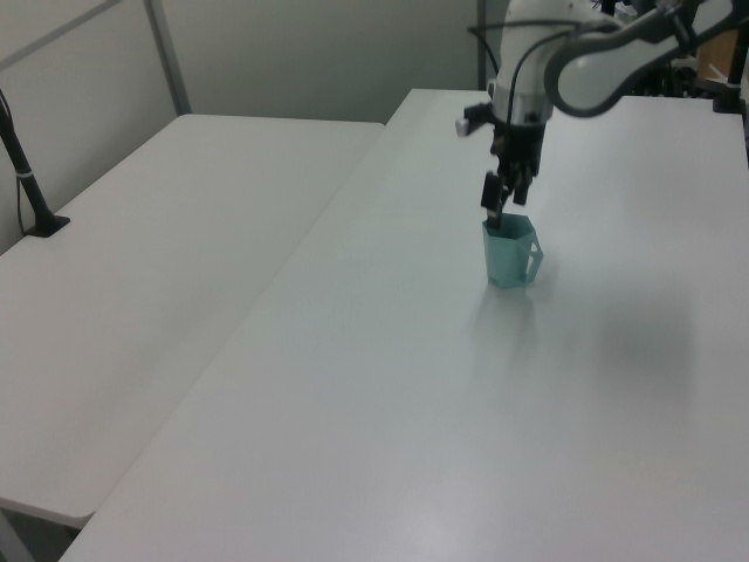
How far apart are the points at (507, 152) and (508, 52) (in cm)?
14.9
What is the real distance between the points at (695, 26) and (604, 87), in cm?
11.7
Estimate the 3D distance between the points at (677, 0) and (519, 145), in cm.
29.1
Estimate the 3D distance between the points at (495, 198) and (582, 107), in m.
0.215
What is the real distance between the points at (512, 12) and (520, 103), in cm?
12.3
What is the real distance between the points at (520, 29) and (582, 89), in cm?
14.0
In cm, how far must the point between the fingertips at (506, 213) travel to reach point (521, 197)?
4.5
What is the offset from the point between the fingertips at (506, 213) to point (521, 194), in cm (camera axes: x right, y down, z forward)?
2.8, -3.3, 1.8
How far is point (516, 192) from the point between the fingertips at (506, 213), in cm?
4.7
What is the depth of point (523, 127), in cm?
104.1
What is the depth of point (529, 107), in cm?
100.8
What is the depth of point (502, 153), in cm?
106.9
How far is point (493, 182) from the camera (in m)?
1.064
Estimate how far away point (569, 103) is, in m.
0.899
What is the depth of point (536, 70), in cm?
98.0
